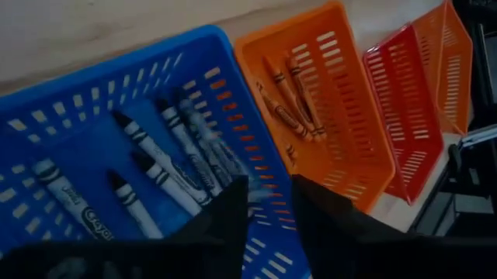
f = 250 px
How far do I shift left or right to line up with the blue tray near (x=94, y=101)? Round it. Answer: Left: 8 cm.
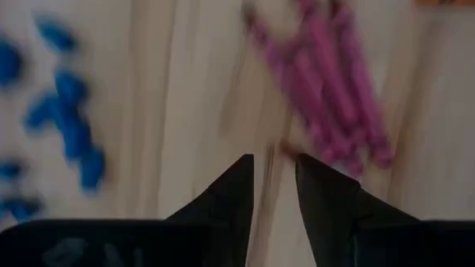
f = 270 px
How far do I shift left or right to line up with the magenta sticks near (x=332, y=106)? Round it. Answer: Right: 3 cm.
